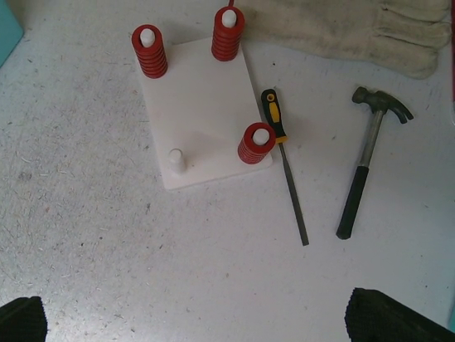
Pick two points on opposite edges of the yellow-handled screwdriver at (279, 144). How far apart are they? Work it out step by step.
Actual size ≈ 17.5 cm
Endpoints: (266, 89), (305, 245)
Size in pixels = √((305 − 266)² + (245 − 89)²) = 161 px
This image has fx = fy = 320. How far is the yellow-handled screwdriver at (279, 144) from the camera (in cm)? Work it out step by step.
Distance = focal length × actual size ÷ size in pixels = 320 × 17.5 ÷ 161 = 34.8 cm
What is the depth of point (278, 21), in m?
0.36
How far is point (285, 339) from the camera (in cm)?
33.7
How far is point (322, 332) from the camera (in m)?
0.34
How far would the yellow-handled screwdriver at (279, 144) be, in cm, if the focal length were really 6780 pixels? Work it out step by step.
Distance = focal length × actual size ÷ size in pixels = 6780 × 17.5 ÷ 161 = 737.0 cm
